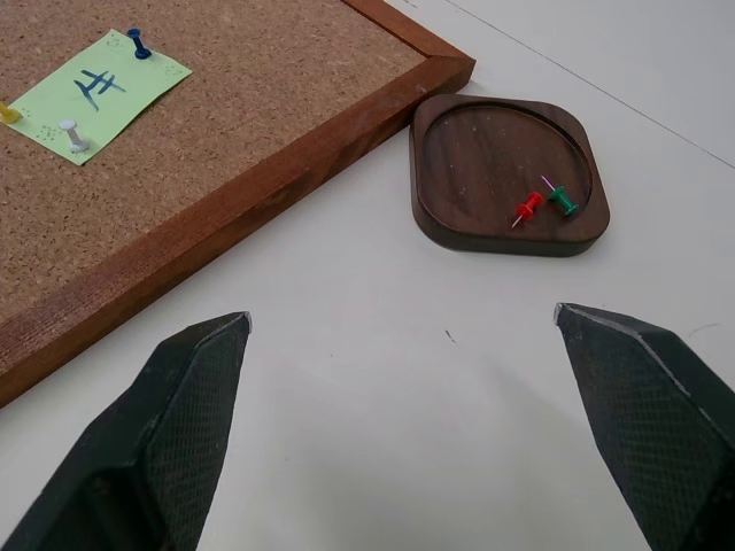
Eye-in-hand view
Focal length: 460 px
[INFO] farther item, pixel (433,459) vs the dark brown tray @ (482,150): the dark brown tray @ (482,150)
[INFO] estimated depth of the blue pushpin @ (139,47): 21.9 cm
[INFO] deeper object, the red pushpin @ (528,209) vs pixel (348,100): pixel (348,100)
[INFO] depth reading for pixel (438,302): 18.6 cm
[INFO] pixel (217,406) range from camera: 8.1 cm
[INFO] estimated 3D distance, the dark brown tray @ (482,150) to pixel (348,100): 7.1 cm
